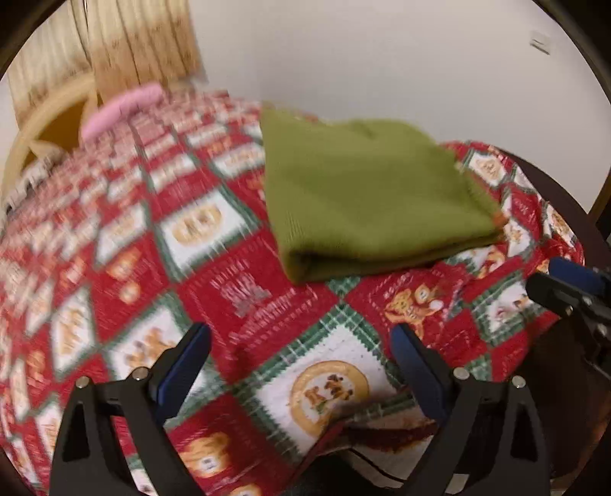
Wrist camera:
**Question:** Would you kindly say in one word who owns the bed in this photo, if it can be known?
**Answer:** Unknown

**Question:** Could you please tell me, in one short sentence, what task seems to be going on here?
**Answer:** A robot or hand-held gripper seems to be folding or handling a piece of clothing on a bed.

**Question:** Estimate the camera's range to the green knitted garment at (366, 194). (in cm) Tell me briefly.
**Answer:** Maybe 13.6 cm.

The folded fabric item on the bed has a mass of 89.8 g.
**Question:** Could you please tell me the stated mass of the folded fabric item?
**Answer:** 89.8 g

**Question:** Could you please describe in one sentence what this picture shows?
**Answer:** A folded green knitted item lies on a bed with a red patterned cover featuring teddy bears, with black gripper fingers in the foreground and curtains in the background.

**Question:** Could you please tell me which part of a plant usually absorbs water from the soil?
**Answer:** The roots

